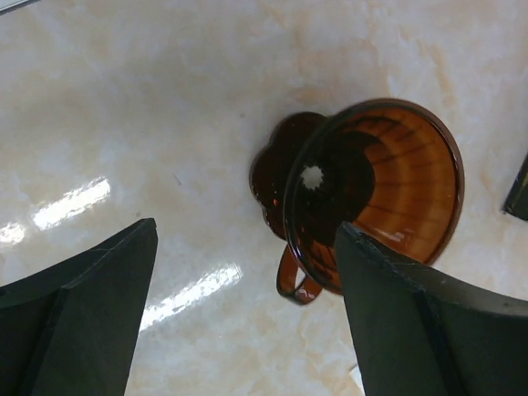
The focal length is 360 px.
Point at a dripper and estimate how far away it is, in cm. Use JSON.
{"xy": [373, 189], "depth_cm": 23.2}
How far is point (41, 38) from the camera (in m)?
0.20
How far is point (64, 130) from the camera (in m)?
0.21
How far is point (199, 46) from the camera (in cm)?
22.4
